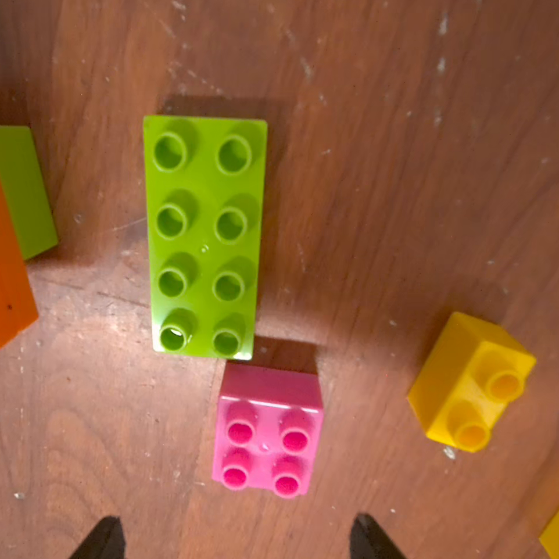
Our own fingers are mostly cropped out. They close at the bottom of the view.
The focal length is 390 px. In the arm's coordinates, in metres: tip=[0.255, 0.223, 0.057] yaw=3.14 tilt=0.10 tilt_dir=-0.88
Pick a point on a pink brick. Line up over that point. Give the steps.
Pink brick: at (267, 431)
Where the gripper would land: (249, 462)
Gap right in the picture ≈ 0.006 m
Gap up in the picture ≈ 0.009 m
Picture right, in the arm's axes = (cos(yaw), sin(yaw)) = (cos(3.14), sin(3.14)) = (-1.000, 0.002)
Picture up, in the arm's axes = (-sin(yaw), cos(yaw)) = (-0.002, -1.000)
Move = gap right × picture right + gap up × picture up = 0.006 × (-1.000, 0.002) + 0.009 × (-0.002, -1.000) = (-0.006, -0.009) m
Goal = tip + move = (0.255, 0.223) + (-0.006, -0.009) = (0.249, 0.214) m
Distance to move = √((-0.006)² + (-0.009)²) = 0.011 m
Already lined up (within 0.02 m)? 0.011 < 0.02, so yes
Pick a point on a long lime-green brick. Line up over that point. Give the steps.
Long lime-green brick: at (205, 236)
Where the gripper would land: (249, 462)
Gap right in the picture ≈ -0.013 m
Gap up in the picture ≈ 0.062 m
Picture right, in the arm's axes = (cos(yaw), sin(yaw)) = (cos(3.14), sin(3.14)) = (-1.000, 0.002)
Picture up, in the arm's axes = (-sin(yaw), cos(yaw)) = (-0.002, -1.000)
Move = gap right × picture right + gap up × picture up = -0.013 × (-1.000, 0.002) + 0.062 × (-0.002, -1.000) = (0.013, -0.062) m
Goal = tip + move = (0.255, 0.223) + (0.013, -0.062) = (0.268, 0.161) m
Distance to move = √(0.013² + (-0.062)²) = 0.063 m
Already lined up (within 0.02 m)? 0.063 ≥ 0.02, so no
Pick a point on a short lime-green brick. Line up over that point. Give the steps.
Short lime-green brick: at (20, 186)
Where the gripper would land: (249, 462)
Gap right in the picture ≈ -0.063 m
Gap up in the picture ≈ 0.073 m
Picture right, in the arm's axes = (cos(yaw), sin(yaw)) = (cos(3.14), sin(3.14)) = (-1.000, 0.002)
Picture up, in the arm's axes = (-sin(yaw), cos(yaw)) = (-0.002, -1.000)
Move = gap right × picture right + gap up × picture up = -0.063 × (-1.000, 0.002) + 0.073 × (-0.002, -1.000) = (0.063, -0.073) m
Goal = tip + move = (0.255, 0.223) + (0.063, -0.073) = (0.318, 0.150) m
Distance to move = √(0.063² + (-0.073)²) = 0.096 m
Already lined up (within 0.02 m)? 0.096 ≥ 0.02, so no
